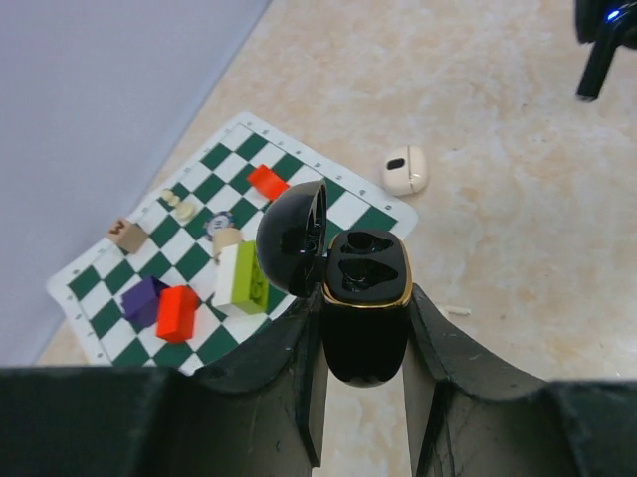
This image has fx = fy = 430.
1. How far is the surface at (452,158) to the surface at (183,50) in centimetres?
45.5
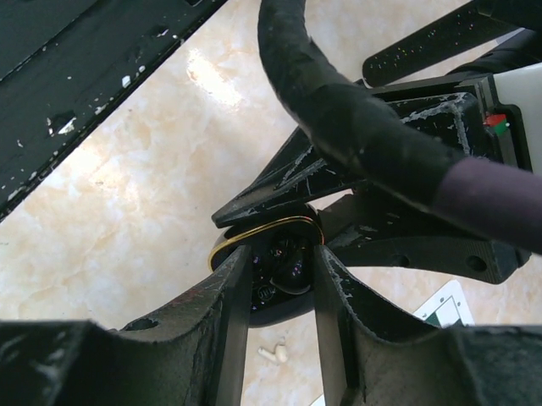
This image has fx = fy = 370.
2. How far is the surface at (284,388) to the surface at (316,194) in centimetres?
30.2
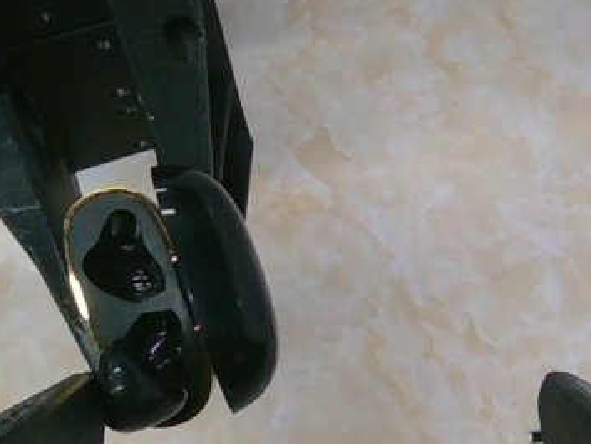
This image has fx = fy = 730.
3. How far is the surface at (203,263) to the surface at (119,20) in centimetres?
5.3
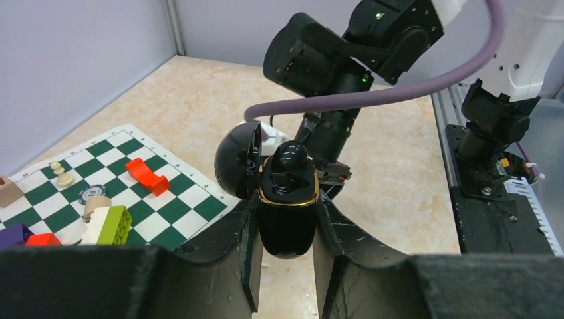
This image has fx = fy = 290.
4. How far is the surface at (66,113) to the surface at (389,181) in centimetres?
64.0
